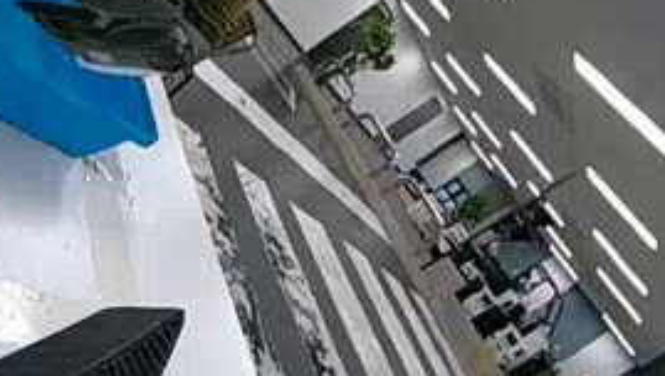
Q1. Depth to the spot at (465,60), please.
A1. About 733.2 cm.

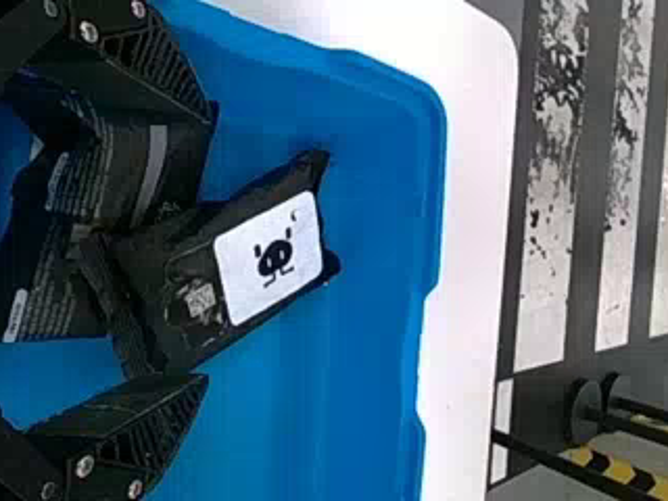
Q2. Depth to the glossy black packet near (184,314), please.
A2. About 21.2 cm.

